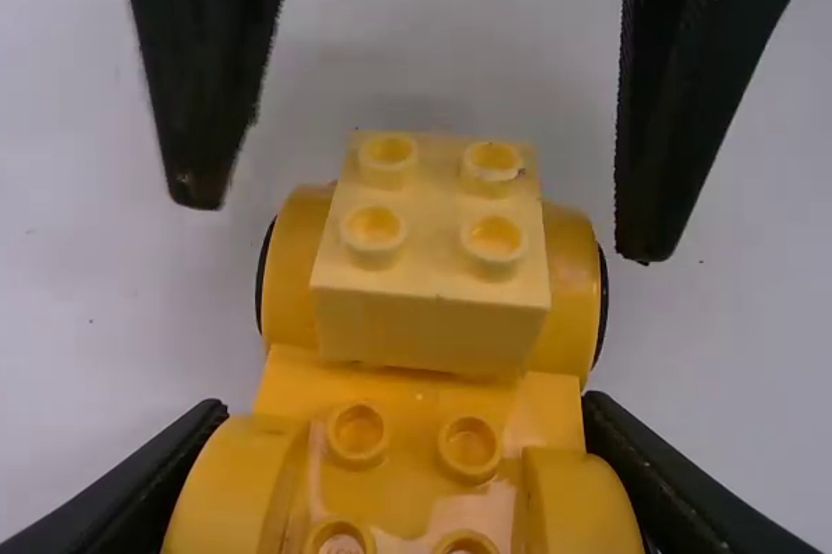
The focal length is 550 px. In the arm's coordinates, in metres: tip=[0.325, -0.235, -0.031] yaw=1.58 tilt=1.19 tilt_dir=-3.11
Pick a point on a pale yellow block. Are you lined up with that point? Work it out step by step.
Pale yellow block: at (428, 256)
Going straight down, the gripper lands at: (400, 426)
Gap right in the image ≈ 0.006 m
Gap up in the image ≈ 0.010 m
Image right, in the arm's axes = (cos(yaw), sin(yaw)) = (cos(1.58), sin(1.58)) = (-0.009, 1.000)
Image up, in the arm's axes = (-sin(yaw), cos(yaw)) = (-1.000, -0.009)
Move = gap right × image right + gap up × image up = 0.006 × (-0.009, 1.000) + 0.010 × (-1.000, -0.009) = (-0.010, 0.006) m
Goal = tip + move = (0.325, -0.235) + (-0.010, 0.006) = (0.315, -0.229) m
Length of the move = √((-0.010)² + 0.006²) = 0.012 m
Lined up (within 0.02 m)? 0.012 < 0.02, so yes
